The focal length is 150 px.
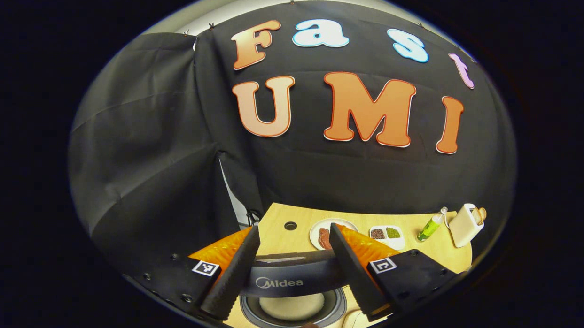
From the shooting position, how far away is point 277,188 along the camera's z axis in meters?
0.809

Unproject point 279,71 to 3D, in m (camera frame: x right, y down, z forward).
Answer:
(-0.050, -0.436, 0.511)

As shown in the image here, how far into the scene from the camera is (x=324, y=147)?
592 mm

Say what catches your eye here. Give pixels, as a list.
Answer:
- dark rice cooker (292, 306)

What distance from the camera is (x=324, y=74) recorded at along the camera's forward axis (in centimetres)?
45.5

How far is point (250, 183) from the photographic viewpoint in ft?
3.146

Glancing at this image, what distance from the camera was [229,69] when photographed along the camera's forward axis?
0.580 meters

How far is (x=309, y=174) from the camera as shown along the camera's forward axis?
682 mm

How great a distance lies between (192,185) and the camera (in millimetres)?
678

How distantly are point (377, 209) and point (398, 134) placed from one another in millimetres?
404

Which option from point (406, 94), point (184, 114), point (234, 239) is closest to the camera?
point (234, 239)

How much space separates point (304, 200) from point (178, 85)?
1007mm

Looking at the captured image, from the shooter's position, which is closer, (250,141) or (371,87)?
(371,87)

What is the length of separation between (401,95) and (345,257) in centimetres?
57.6

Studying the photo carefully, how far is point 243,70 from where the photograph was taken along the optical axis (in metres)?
0.564

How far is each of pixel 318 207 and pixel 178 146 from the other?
31.74 inches

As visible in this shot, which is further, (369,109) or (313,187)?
(313,187)

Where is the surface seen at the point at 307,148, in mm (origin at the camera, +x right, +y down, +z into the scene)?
(65, -72, 626)
